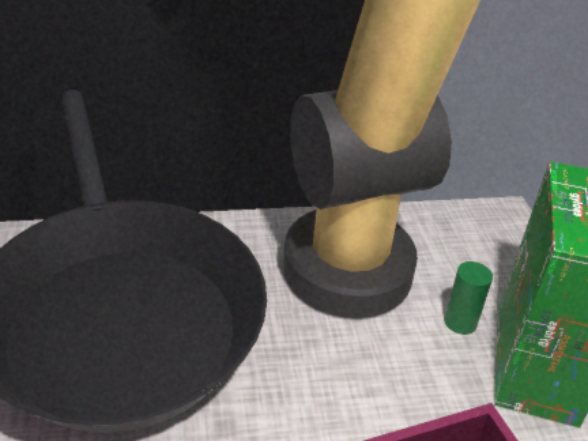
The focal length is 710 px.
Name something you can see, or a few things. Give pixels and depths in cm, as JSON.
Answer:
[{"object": "pan", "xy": [112, 306], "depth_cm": 61.6}, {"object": "box", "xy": [573, 293], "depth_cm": 48.7}, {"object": "cylinder", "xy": [467, 297], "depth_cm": 60.1}]

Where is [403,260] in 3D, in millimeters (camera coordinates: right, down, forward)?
(96, 35, 642)

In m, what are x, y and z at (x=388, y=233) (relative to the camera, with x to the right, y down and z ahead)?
(0.080, 0.010, 0.613)

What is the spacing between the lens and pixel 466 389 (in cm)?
58.4

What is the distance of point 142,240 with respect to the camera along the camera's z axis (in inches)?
26.27

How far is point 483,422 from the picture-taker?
49.3 centimetres

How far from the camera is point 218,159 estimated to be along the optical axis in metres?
1.124

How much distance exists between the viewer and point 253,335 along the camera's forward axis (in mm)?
553

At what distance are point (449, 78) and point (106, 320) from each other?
2.259 m

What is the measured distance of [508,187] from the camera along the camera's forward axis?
2.151 metres

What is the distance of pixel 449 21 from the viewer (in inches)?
17.27

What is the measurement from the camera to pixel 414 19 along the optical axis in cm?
43.6
